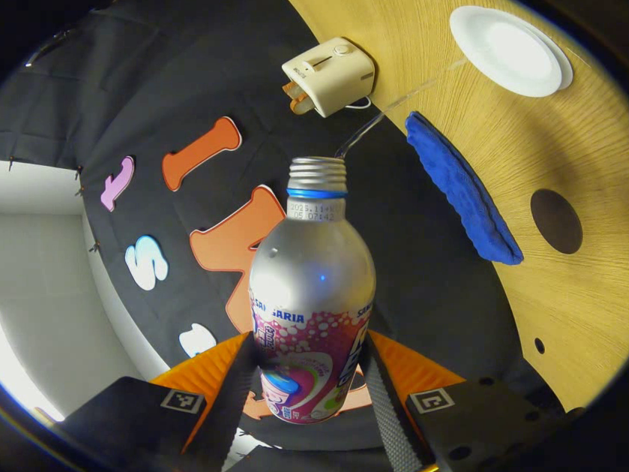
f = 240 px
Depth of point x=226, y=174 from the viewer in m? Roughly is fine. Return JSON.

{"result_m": 0.60}

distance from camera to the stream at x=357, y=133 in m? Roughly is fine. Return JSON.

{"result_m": 0.54}

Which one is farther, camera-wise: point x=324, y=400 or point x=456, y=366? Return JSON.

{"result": "point x=456, y=366"}

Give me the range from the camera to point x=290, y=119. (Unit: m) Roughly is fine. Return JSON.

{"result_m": 0.58}

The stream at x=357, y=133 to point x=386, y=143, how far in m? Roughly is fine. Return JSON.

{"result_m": 0.08}

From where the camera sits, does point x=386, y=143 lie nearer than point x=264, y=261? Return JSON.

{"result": false}

